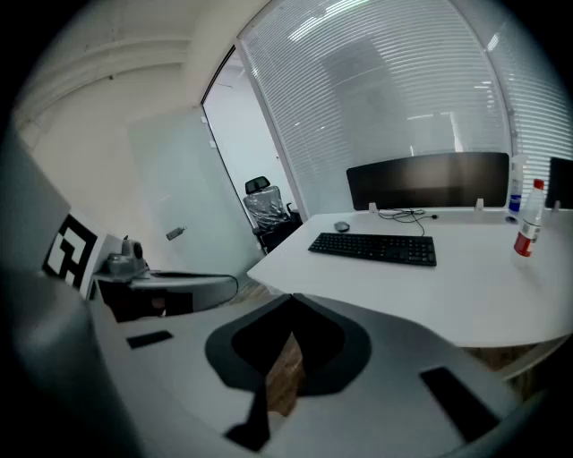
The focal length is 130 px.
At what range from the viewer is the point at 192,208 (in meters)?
1.221

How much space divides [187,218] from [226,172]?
692mm

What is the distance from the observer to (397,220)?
49.4 centimetres

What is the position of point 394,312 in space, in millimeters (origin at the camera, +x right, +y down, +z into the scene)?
(225, 181, 216)

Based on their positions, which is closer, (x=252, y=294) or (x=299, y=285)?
(x=299, y=285)

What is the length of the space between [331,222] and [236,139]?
179.8cm

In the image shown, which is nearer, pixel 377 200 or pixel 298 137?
pixel 377 200

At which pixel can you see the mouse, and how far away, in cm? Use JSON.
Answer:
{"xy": [340, 227], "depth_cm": 60.9}

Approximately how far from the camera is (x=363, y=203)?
653 mm

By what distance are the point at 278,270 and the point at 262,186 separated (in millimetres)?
1498

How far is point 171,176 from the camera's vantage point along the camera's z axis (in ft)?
3.436

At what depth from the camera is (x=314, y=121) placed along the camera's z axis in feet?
2.046

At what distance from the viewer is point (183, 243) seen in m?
1.178

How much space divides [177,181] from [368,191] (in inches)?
64.35

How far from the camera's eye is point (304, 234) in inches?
28.03

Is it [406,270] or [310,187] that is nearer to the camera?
[406,270]

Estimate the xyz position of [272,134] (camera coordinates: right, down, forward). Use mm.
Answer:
(-113, -643, 809)

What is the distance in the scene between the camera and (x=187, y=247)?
1.205 m
